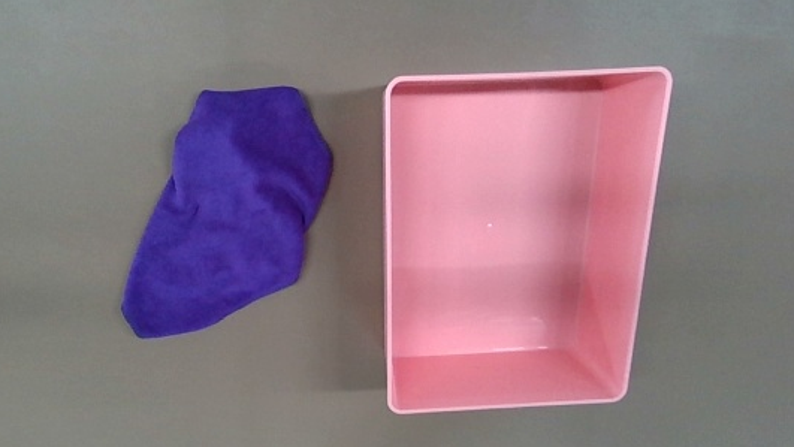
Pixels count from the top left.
1. Suppose you stand behind the camera facing the same way. Which shoulder, left or right, is the cloth near (234, 211) farther from?
right
2. Which way does the pink bin near (621, 230) travel if it's shoved inward, toward the photo's middle, left or right?
left
3. Would the horizontal pixel coordinate of the centre be larger than that of the cloth near (234, 211)?
yes
